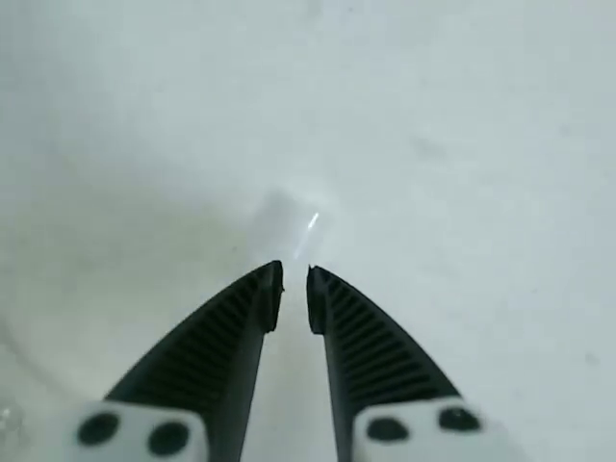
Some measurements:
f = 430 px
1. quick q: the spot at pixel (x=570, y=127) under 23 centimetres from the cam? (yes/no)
Yes.
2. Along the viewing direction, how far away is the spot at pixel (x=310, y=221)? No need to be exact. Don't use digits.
Seventeen centimetres.
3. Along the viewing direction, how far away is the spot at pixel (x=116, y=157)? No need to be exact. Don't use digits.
Sixteen centimetres.
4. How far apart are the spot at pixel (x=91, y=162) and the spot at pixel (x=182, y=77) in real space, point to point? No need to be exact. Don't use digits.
Five centimetres.
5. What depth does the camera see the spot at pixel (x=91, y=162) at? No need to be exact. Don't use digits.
Sixteen centimetres.
